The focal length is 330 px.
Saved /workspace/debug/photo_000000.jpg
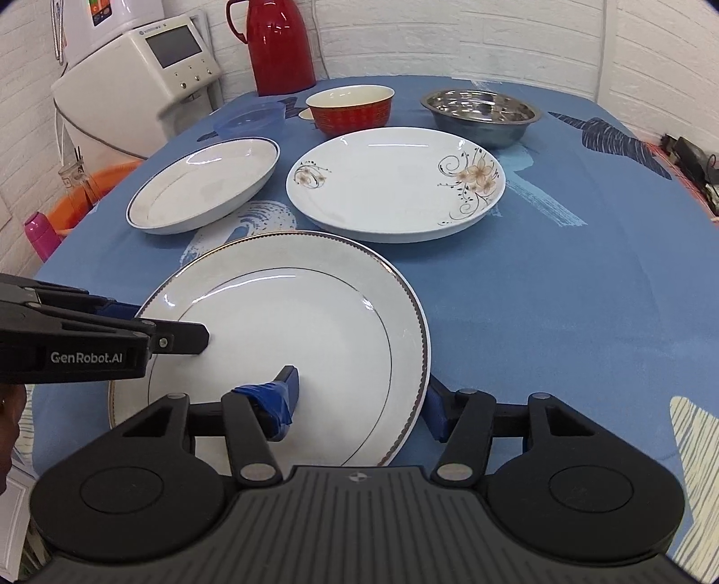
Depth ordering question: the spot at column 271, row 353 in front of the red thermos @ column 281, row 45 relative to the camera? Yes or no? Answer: yes
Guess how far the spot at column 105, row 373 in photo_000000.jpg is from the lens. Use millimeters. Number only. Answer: 95
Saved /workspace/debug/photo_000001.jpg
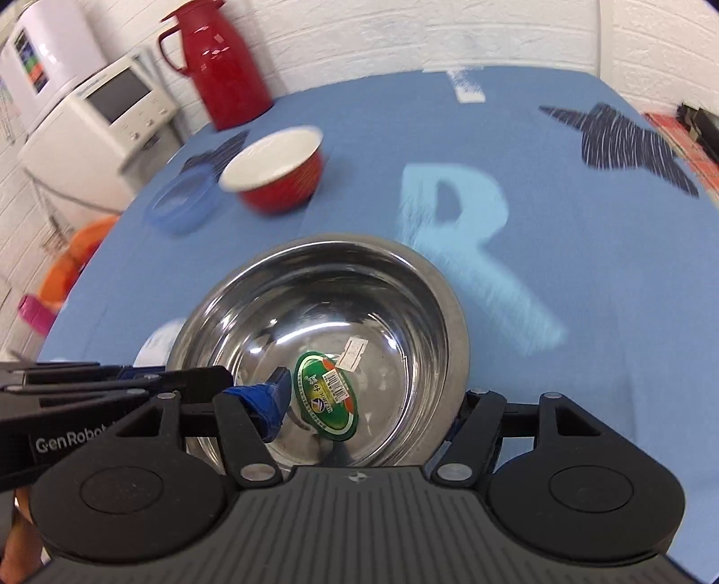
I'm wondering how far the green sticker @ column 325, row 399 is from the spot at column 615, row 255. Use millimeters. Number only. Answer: 233
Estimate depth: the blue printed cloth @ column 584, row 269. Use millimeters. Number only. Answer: 204
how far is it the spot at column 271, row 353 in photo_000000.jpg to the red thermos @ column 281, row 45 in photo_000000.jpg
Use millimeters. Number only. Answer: 693
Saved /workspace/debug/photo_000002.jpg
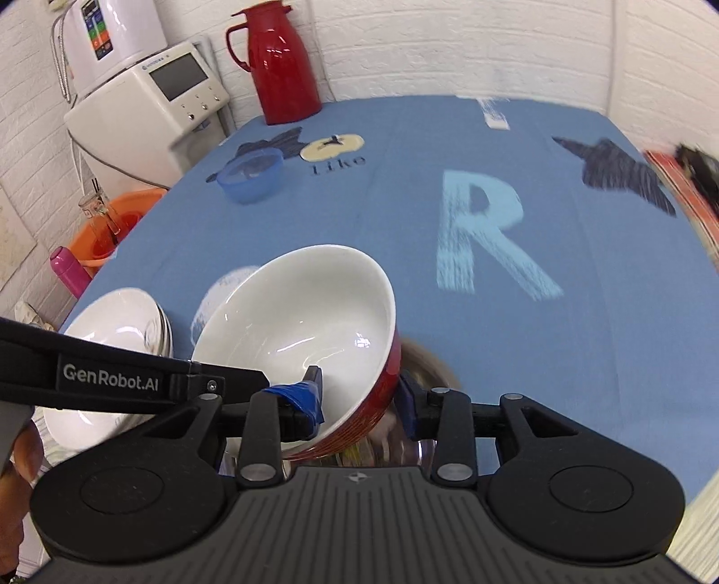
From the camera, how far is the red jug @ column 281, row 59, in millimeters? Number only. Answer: 573
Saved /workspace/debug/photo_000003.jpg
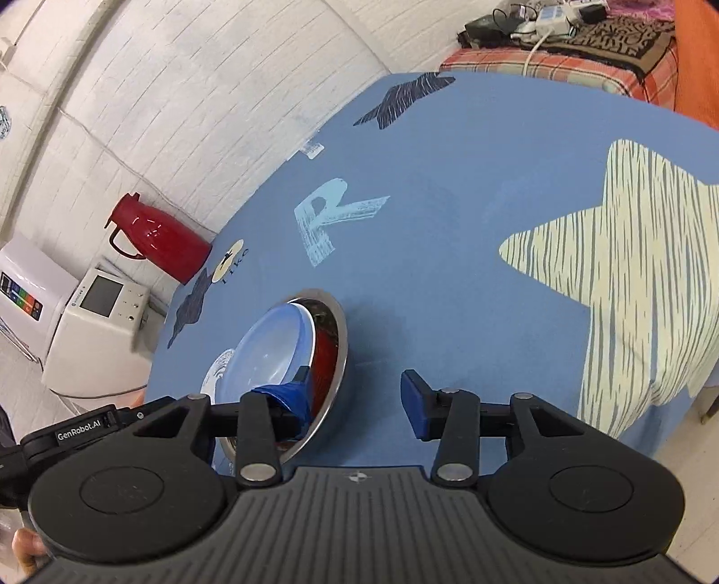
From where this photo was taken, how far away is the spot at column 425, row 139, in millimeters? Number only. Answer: 380
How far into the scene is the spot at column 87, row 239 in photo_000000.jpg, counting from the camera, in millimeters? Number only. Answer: 323
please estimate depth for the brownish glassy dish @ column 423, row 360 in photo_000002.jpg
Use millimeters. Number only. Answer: 199
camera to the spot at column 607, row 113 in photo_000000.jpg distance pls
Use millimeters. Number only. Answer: 487
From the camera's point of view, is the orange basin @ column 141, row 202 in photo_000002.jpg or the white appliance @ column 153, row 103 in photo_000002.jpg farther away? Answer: orange basin
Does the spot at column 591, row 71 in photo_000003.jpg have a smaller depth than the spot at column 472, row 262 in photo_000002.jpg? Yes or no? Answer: no
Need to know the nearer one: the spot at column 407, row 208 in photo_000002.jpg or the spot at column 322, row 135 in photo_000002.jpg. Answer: spot at column 407, row 208 in photo_000002.jpg
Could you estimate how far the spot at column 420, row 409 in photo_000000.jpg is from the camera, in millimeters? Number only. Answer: 119
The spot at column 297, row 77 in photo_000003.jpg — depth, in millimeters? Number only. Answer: 724
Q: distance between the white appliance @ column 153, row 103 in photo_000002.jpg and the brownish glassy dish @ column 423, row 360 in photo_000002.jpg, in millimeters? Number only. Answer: 761
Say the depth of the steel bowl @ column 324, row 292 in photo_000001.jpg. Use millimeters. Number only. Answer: 179
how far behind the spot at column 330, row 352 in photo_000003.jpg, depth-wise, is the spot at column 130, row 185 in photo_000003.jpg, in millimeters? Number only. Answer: 546
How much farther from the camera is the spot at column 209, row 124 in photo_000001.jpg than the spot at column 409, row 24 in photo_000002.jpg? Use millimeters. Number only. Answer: 126
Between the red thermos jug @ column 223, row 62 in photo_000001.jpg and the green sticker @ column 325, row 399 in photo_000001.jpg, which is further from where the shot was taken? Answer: red thermos jug
